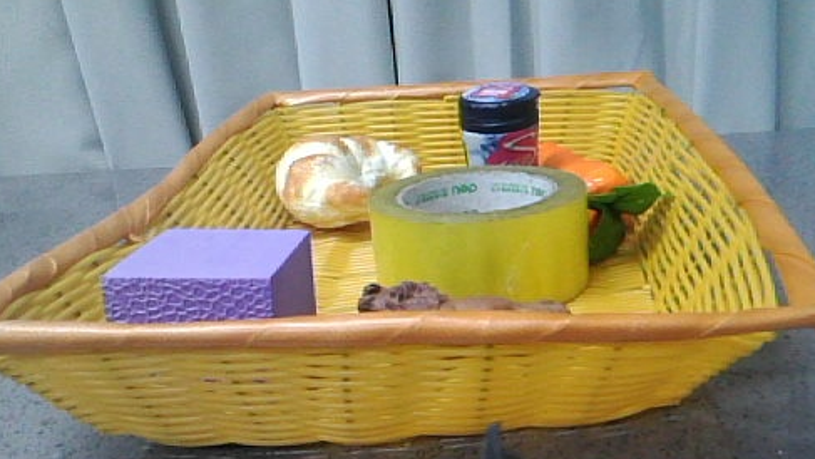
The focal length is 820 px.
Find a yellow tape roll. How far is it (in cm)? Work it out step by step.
Position in the image: (481, 230)
Opposite edges: (372, 234), (588, 234)
Size in the image = 588 - 372 = 216 px
Actual size ~ 10.4 cm
Depth = focal length * actual size / size in the image = 820 * 10.4 / 216 = 39.5 cm
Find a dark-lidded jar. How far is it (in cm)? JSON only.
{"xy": [499, 123], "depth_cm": 47.9}
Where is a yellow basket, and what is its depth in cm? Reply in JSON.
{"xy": [434, 366], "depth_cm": 26.3}
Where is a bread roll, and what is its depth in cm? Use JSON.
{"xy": [338, 176], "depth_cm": 50.0}
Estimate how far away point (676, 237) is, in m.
0.400
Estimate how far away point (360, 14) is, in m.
0.718
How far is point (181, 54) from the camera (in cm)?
75.6
